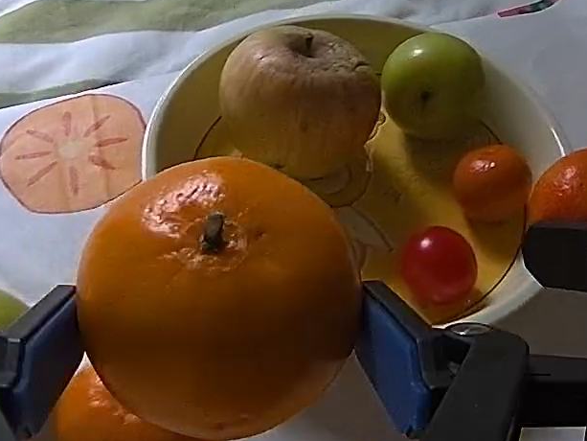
Which thirds line would the cream bowl at (171, 112) have to cross the centre of the frame to reach: left or right? right
Is more or less of the cream bowl at (171, 112) found on the photo's left half than on its right half? more
